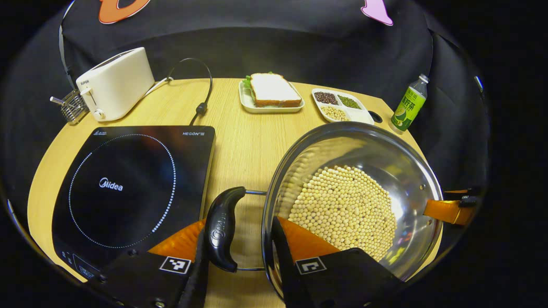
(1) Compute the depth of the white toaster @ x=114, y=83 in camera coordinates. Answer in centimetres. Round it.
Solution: Close to 20 cm.
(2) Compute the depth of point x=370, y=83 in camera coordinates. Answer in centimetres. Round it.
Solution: Close to 55 cm.
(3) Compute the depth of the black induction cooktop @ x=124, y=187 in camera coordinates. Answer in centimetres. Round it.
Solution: Close to 13 cm.
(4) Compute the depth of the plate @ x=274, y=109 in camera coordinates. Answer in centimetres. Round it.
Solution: Close to 33 cm.
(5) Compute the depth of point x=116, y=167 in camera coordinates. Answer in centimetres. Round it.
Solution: Close to 15 cm.
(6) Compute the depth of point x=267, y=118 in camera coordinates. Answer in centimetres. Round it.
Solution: Close to 32 cm.
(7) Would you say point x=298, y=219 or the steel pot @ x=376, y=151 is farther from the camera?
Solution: That's the steel pot @ x=376, y=151.
